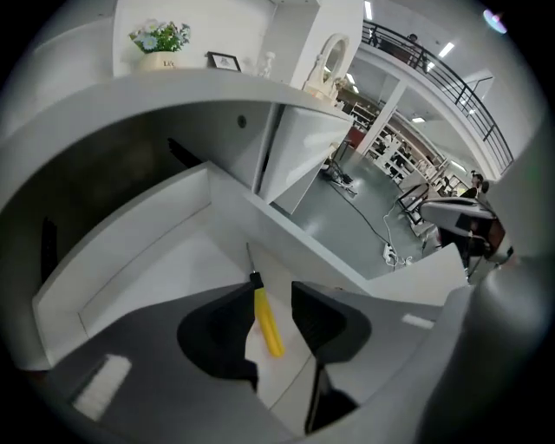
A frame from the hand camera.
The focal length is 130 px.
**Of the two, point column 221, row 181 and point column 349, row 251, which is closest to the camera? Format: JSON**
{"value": "point column 221, row 181"}

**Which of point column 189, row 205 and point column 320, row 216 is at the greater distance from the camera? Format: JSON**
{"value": "point column 320, row 216"}

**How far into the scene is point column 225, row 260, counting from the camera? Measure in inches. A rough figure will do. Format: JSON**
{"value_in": 7}

